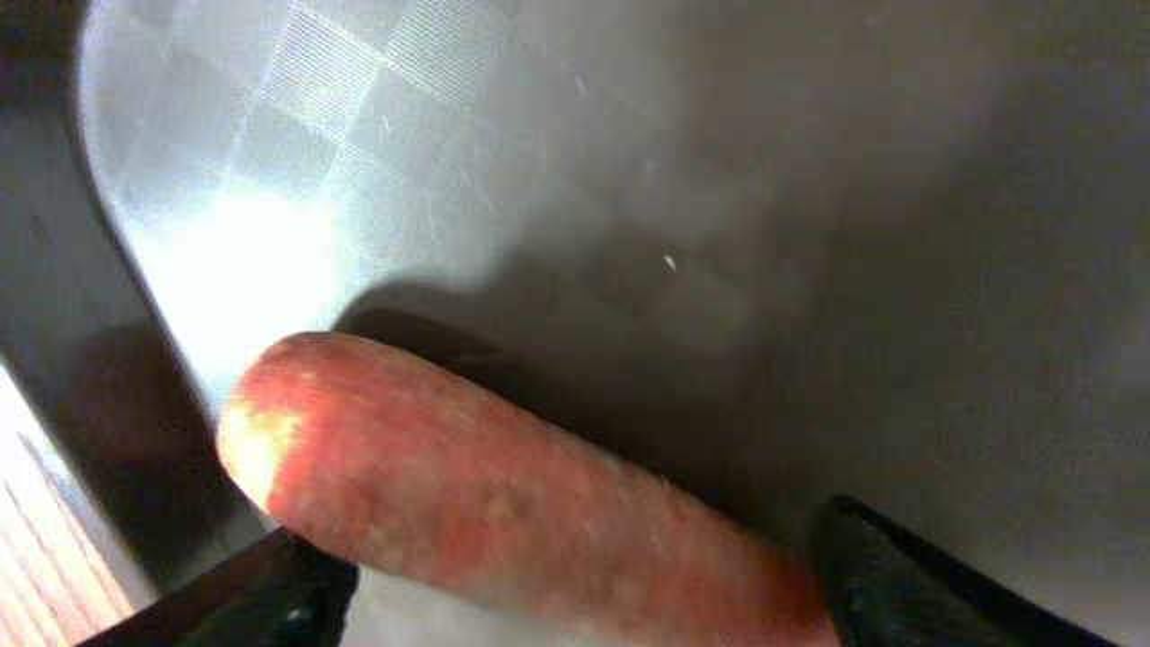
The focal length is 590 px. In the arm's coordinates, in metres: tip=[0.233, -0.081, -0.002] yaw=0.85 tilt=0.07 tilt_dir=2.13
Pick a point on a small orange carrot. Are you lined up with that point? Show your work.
Small orange carrot: at (486, 495)
Spot straight below the gripper: (573, 531)
Offset right in the picture ≈ -0.011 m
Offset up in the picture ≈ 0.018 m
Picture right, in the arm's axes = (cos(yaw), sin(yaw)) = (cos(0.85), sin(0.85)) = (0.660, 0.751)
Picture up, in the arm's axes = (-sin(yaw), cos(yaw)) = (-0.751, 0.660)
Move = offset right * picture right + offset up * picture up = -0.011 * (0.660, 0.751) + 0.018 * (-0.751, 0.660) = (-0.021, 0.004) m
Goal = tip + move = (0.233, -0.081) + (-0.021, 0.004) = (0.212, -0.077) m
Length of the move = sqrt((-0.021)^2 + 0.004^2) = 0.021 m
Lined up (within 0.02 m)? 0.021 >= 0.02, so no
